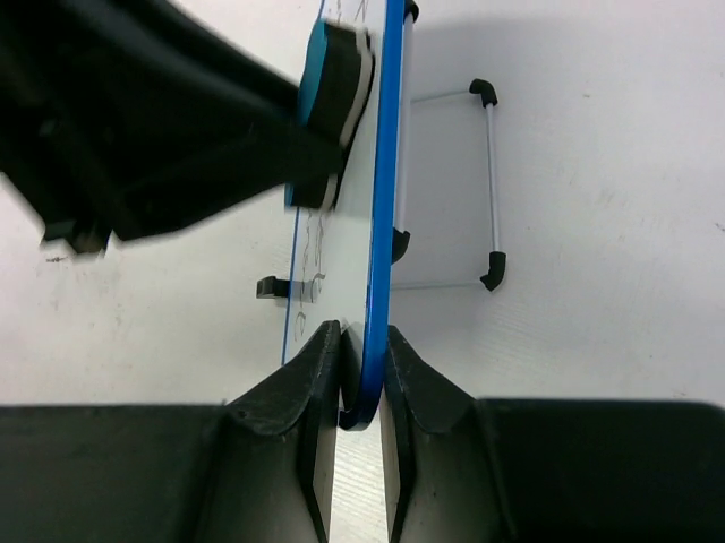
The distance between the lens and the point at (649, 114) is 293 millimetres.
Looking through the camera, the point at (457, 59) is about 346 millimetres away.
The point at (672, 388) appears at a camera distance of 254 millimetres.
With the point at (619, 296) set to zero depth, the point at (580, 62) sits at 42 millimetres.
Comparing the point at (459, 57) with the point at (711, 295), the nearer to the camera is the point at (711, 295).
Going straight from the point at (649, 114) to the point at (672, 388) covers 176 millimetres.
